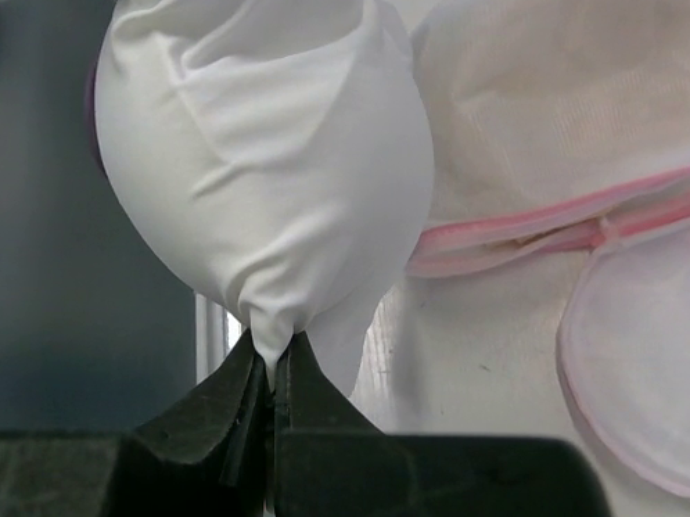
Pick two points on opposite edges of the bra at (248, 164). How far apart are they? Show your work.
True size ≈ 8.7 cm
Edge pixels: (104, 164), (432, 164)
Apparent size = 432 - 104 = 328 px
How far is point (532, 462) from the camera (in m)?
0.032
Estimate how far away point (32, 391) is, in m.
0.487
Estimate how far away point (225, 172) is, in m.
0.122
